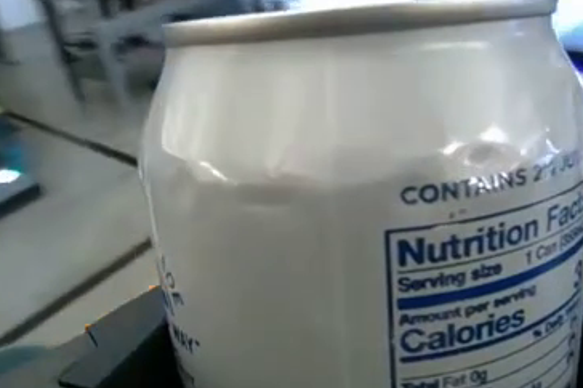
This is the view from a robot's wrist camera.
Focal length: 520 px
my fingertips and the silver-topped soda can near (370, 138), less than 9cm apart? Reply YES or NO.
YES
